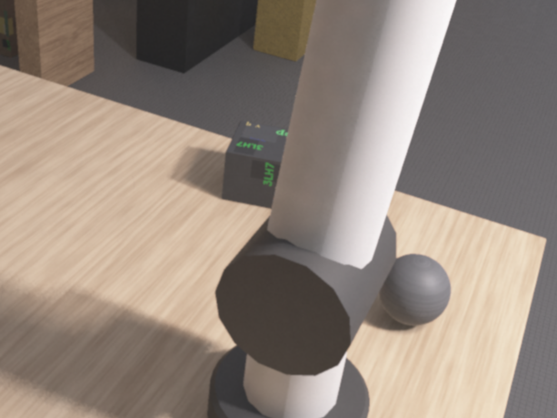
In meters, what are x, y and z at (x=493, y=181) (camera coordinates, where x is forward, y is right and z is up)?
(2.232, 0.623, 0.080)

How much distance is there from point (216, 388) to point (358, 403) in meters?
0.109

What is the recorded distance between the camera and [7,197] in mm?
824

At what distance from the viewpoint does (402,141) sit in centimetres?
44.6

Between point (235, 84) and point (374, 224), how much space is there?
2.150 meters

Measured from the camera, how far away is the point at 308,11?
2.735 metres

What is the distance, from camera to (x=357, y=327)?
0.491 meters

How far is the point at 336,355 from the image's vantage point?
0.492m

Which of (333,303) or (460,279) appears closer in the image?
(333,303)

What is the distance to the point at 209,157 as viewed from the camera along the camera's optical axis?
94.1cm

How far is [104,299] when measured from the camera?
2.325 ft

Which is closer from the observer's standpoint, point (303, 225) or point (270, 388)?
point (303, 225)

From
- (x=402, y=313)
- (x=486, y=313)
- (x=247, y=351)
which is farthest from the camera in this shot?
(x=486, y=313)

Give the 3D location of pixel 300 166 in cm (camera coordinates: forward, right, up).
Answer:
(45.7, 1.3, 2.5)

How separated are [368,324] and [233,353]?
157 mm

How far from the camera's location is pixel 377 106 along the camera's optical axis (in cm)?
42.0

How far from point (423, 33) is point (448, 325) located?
1.307 ft
